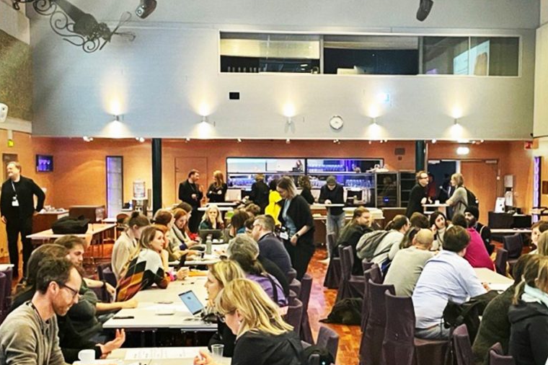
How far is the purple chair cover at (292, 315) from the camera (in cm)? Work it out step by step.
Endpoints: (298, 299), (295, 331)
Real span ≈ 22.9 cm
Apparent span = √((298 − 295)² + (331 − 299)²) = 32 px
Focal length ≈ 660 px
Depth = focal length × real span / apparent span = 660 × 22.9 / 32 = 472.3 cm
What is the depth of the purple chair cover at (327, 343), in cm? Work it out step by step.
Endpoints: (321, 324), (335, 362)
Real span ≈ 21.7 cm
Apparent span = √((335 − 321)² + (362 − 324)²) = 40 px
Depth = focal length × real span / apparent span = 660 × 21.7 / 40 = 358.1 cm
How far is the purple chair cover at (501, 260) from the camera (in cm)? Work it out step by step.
Endpoints: (501, 248), (501, 274)
Real span ≈ 31.3 cm
Apparent span = 274 − 248 = 26 px
Depth = focal length × real span / apparent span = 660 × 31.3 / 26 = 794.5 cm
